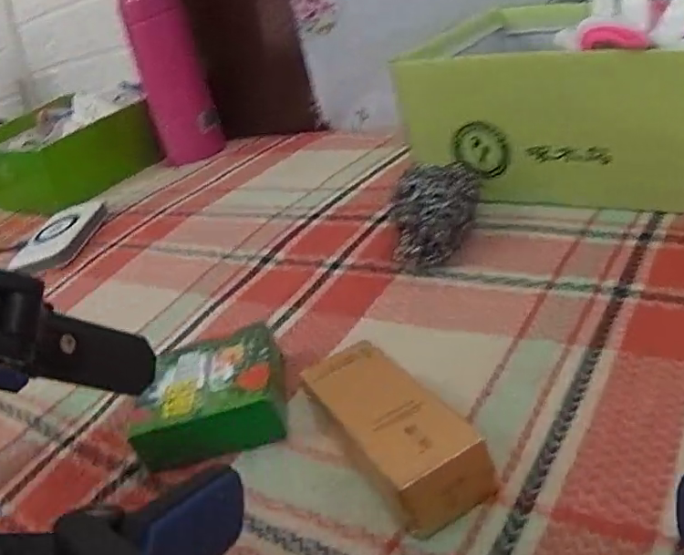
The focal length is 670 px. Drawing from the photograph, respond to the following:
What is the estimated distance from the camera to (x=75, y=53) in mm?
826

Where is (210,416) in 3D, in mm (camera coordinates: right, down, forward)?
(-51, 52, 250)

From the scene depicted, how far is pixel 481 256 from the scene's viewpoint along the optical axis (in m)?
0.335

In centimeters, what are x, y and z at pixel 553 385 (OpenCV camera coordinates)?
(7.7, 4.0, 23.9)

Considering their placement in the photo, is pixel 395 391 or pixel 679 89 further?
pixel 679 89

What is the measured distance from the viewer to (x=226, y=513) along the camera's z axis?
0.398 ft

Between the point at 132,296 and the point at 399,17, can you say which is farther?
the point at 399,17

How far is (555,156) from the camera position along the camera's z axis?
345 mm

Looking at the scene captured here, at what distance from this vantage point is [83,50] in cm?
81.3

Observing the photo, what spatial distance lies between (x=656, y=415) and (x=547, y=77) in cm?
18.8

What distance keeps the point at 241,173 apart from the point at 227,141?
0.166 metres

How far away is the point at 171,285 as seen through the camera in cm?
40.3

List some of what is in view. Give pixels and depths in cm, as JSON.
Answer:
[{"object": "green packet", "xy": [214, 395], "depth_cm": 26.0}, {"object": "tan carton", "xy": [406, 436], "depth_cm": 20.3}]

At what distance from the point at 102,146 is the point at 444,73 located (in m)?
0.409

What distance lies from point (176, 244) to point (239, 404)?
229 millimetres

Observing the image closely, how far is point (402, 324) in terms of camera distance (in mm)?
302

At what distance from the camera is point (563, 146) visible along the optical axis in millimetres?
340

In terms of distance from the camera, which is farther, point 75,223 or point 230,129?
point 230,129
